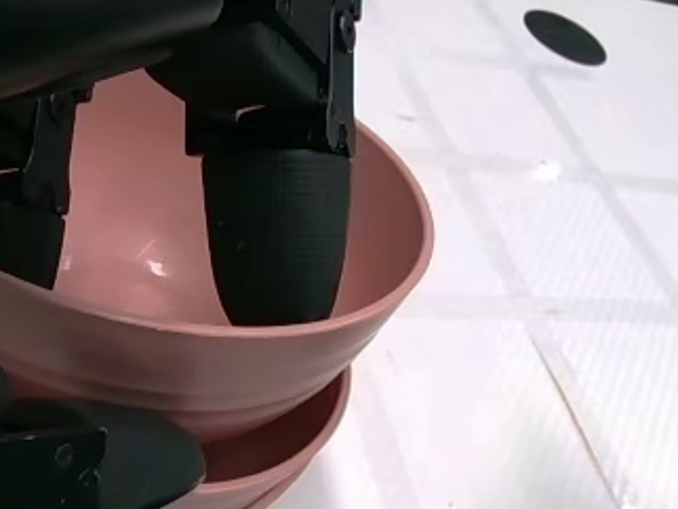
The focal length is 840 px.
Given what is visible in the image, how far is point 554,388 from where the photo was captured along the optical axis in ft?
1.062

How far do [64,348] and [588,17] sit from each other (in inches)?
21.54

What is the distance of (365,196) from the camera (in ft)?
0.669

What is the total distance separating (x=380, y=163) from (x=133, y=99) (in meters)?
0.069

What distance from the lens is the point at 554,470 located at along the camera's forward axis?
0.296m

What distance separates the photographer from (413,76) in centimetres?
44.6

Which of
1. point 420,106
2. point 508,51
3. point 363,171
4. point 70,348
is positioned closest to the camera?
point 70,348

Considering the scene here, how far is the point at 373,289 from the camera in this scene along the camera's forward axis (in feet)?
0.617

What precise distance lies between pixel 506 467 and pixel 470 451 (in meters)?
0.013

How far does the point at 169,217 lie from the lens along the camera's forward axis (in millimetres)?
241

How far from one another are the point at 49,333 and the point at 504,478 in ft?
0.654

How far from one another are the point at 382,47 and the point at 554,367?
20.7 centimetres

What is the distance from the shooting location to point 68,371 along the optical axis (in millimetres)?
128

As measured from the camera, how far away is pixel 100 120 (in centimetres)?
22.1

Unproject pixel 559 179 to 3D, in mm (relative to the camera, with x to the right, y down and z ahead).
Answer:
(108, -37, 429)

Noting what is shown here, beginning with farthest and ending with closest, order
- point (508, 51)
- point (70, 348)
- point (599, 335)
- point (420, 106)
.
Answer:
1. point (508, 51)
2. point (420, 106)
3. point (599, 335)
4. point (70, 348)

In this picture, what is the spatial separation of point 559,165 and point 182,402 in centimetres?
34.1

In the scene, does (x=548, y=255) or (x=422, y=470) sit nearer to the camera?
(x=422, y=470)

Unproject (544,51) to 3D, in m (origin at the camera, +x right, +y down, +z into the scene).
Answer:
(0.125, -0.125, 0.528)

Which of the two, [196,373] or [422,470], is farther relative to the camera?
[422,470]

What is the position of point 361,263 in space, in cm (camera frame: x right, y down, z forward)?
(0.5, 0.2, 19.7)

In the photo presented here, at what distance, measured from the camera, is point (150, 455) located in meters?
0.114

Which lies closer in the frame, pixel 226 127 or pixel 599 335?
pixel 226 127
